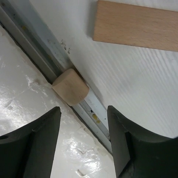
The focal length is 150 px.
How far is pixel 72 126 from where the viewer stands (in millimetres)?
175

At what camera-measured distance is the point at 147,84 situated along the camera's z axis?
15.6 centimetres

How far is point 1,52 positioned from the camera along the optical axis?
132 mm

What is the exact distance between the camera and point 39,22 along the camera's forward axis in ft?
0.45

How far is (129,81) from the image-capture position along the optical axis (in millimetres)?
153

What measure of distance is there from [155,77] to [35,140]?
0.424 ft

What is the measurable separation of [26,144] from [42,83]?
88mm

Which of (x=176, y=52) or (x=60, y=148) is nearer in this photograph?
(x=176, y=52)

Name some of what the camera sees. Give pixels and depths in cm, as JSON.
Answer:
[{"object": "rail", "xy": [25, 34], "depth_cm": 14.4}]

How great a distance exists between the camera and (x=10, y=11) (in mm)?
134

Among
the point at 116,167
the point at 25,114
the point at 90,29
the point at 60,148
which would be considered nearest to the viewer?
the point at 116,167

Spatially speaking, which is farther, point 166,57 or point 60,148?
point 60,148

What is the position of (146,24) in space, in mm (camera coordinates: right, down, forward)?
(46, -51, 116)

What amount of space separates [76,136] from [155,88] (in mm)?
109

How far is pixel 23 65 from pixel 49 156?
0.09 meters

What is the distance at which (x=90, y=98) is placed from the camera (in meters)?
0.18

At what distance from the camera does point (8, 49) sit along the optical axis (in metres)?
0.13

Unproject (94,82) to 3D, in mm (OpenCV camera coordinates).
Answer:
(6, -6, 154)
